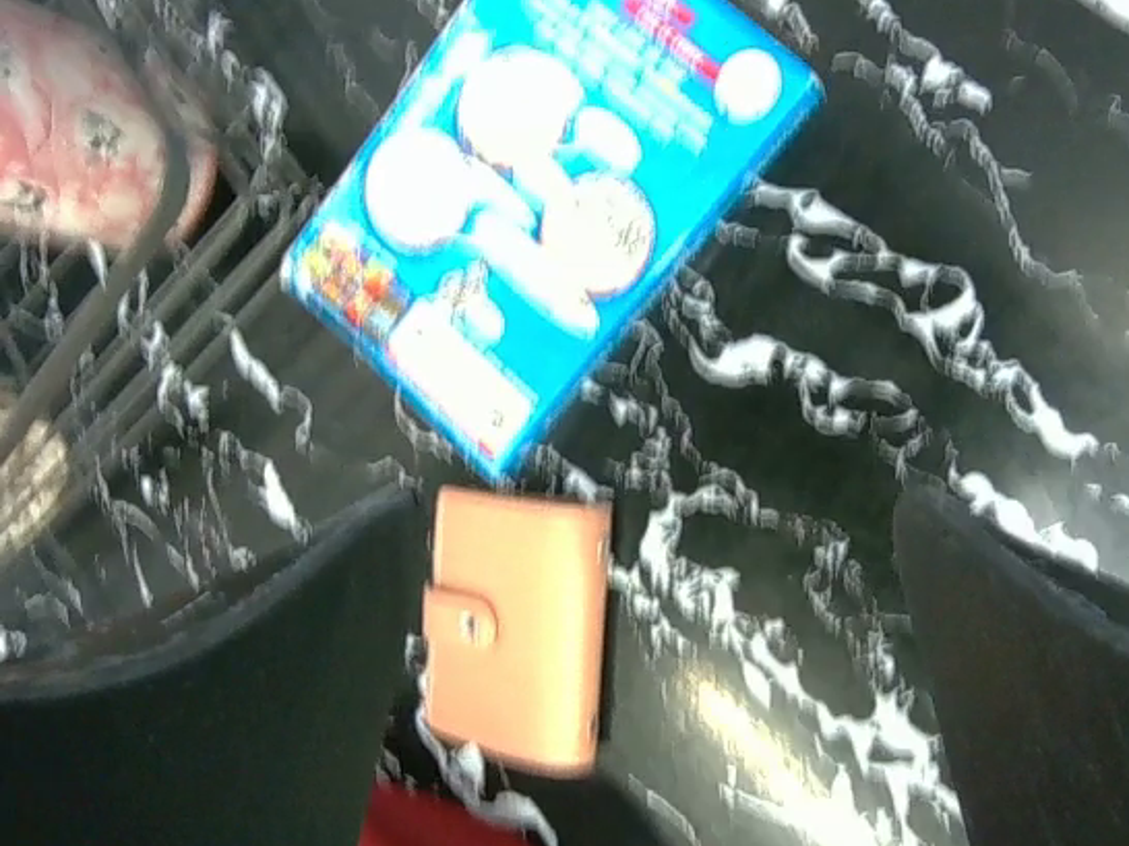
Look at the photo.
how far is it the brown wallet at (x=517, y=594) to the blue book at (x=594, y=104)
Answer: It comes to 20 cm.
What's the real length of the brown wallet, longest dimension?
Answer: 11 cm, roughly.
